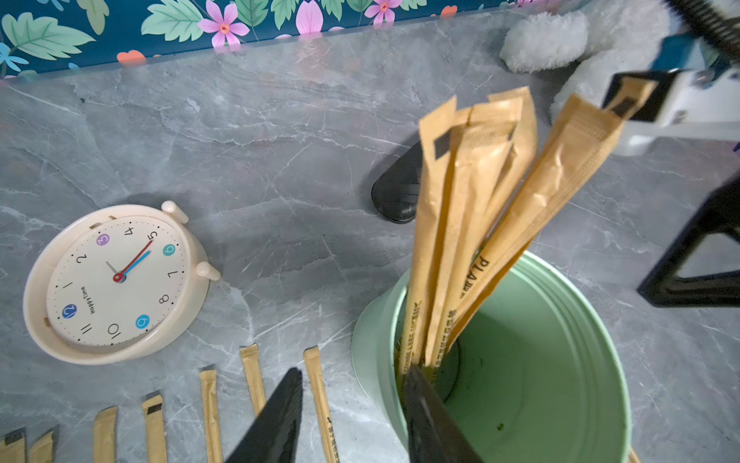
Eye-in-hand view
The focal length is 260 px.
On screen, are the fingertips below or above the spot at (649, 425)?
Above.
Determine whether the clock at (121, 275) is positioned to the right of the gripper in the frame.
no
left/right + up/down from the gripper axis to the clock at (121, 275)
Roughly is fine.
Left by 0.20 m, down by 0.04 m.
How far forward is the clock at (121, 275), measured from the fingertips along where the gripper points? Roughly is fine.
Approx. 0.12 m.
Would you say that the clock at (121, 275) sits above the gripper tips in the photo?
Yes.
